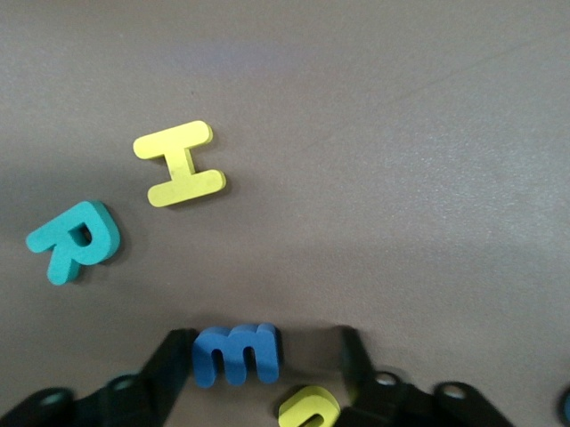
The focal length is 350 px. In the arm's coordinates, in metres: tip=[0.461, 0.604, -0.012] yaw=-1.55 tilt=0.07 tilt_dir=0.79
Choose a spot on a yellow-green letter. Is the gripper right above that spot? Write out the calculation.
Yellow-green letter: at (310, 409)
Where the gripper would land: (264, 340)
Offset right in the image: about 0.021 m
Offset up in the image: about -0.022 m
Image right, in the arm's axes = (cos(yaw), sin(yaw)) = (cos(-1.55), sin(-1.55)) = (0.021, -1.000)
Image up, in the arm's axes = (-sin(yaw), cos(yaw)) = (1.000, 0.021)
Move = offset right * image right + offset up * image up = 0.021 * (0.021, -1.000) + (-0.022) * (1.000, 0.021) = (-0.022, -0.021) m
Goal = tip + move = (0.461, 0.604) + (-0.022, -0.021) = (0.439, 0.583) m
Distance to move = sqrt((-0.022)^2 + (-0.021)^2) = 0.030 m
Lined up (within 0.02 m)? 0.030 >= 0.02, so no
